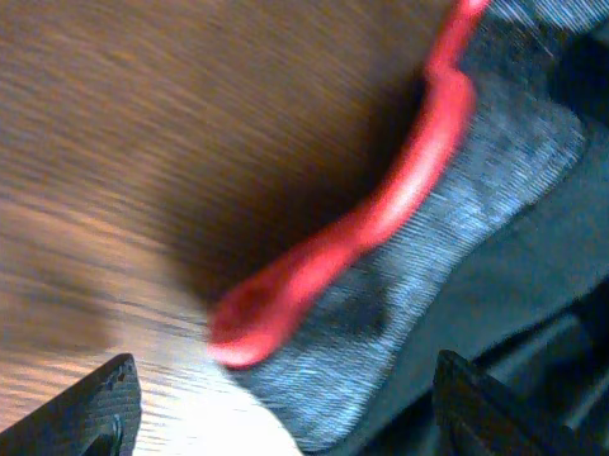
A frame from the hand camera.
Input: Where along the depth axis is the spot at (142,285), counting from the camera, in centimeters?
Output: Estimated at 10.5 cm.
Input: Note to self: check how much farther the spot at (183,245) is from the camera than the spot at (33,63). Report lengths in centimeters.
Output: The gap is 2.1 cm.
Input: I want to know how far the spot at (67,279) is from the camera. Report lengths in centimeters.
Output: About 9.6 cm from the camera.
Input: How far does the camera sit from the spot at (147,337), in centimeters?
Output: The spot at (147,337) sits about 10.7 cm away.
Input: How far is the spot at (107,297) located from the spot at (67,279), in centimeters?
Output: The distance is about 1.0 cm.
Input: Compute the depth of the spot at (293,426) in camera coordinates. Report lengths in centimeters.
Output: Close to 11.0 cm.
